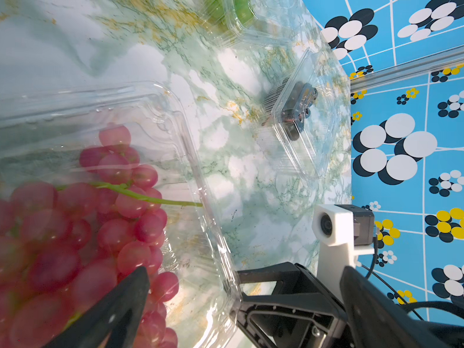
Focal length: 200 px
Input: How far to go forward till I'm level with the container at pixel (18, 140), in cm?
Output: Around 5.1 centimeters forward.
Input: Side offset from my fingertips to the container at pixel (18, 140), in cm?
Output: 13.4 centimeters left, approximately.
